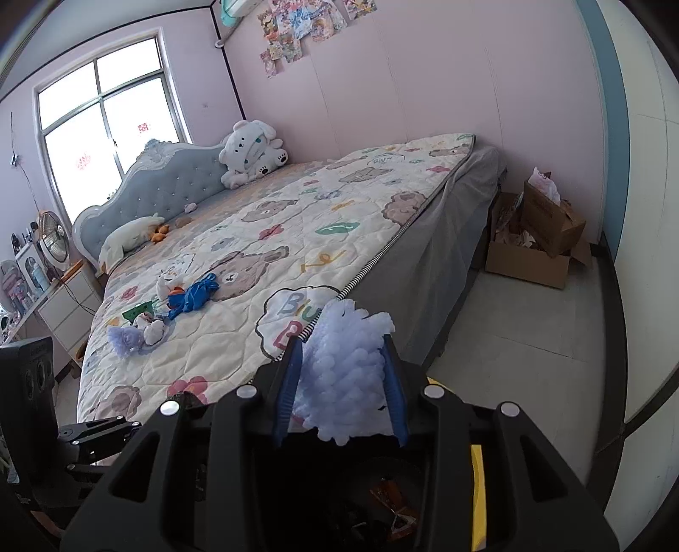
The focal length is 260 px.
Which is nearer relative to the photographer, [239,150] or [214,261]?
[214,261]

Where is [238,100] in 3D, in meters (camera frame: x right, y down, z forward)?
(-1.112, -1.897, 2.204)

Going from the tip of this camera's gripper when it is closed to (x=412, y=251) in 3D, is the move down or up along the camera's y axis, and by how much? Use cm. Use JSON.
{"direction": "up", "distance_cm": 8.5}

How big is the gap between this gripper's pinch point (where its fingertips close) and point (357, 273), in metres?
0.30

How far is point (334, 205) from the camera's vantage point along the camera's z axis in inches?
29.38

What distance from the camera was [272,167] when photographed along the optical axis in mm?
2183

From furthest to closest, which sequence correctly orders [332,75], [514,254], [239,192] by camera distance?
[239,192], [332,75], [514,254]

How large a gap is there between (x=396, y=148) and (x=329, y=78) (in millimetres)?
777

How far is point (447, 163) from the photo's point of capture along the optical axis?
0.85 m

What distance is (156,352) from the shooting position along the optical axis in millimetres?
350

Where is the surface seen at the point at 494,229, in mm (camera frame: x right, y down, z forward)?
(799, -243, 1177)

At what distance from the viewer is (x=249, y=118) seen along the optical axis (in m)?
2.29

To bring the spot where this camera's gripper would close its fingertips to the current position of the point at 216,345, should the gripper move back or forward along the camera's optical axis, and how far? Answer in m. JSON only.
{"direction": "forward", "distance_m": 0.217}

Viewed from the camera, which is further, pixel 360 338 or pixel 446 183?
pixel 446 183

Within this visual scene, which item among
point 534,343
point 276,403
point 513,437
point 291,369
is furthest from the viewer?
point 534,343

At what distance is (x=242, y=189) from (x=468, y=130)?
1.71m

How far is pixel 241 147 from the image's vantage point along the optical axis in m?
2.01

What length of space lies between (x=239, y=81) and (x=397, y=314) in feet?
9.42

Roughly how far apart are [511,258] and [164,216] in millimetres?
2541

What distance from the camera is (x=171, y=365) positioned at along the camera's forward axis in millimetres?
323

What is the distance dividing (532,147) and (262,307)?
56.49 inches

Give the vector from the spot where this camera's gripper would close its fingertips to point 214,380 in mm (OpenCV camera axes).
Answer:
(-167, 100, 165)

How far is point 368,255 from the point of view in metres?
0.45

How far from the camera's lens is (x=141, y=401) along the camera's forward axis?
0.27 metres

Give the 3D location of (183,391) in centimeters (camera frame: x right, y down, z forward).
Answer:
(-21.6, 15.8, 28.2)

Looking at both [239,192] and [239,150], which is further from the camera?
[239,150]

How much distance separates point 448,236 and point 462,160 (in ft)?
1.56
